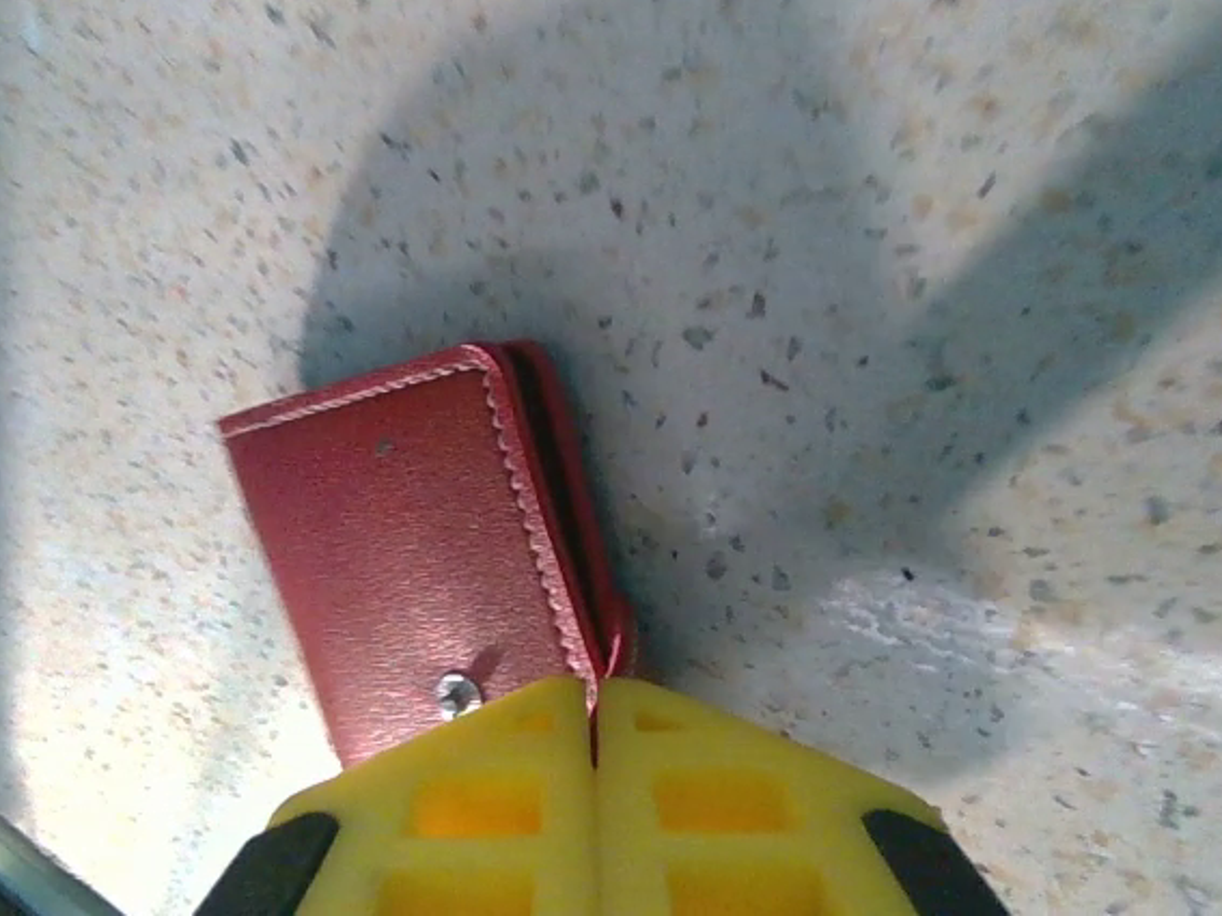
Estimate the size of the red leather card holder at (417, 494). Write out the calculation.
Physical size ≈ 5.1 cm
Opposite edges: (380, 371), (475, 685)
Size in the image = √((475 - 380)² + (685 - 371)²) = 328 px
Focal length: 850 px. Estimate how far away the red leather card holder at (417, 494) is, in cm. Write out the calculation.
Depth = focal length × physical size / size in the image = 850 × 5.1 / 328 = 13.2 cm
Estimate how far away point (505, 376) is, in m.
0.118
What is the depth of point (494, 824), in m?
0.071
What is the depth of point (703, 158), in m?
0.109
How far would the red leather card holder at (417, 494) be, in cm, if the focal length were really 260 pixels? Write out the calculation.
Depth = focal length × physical size / size in the image = 260 × 5.1 / 328 = 4.0 cm
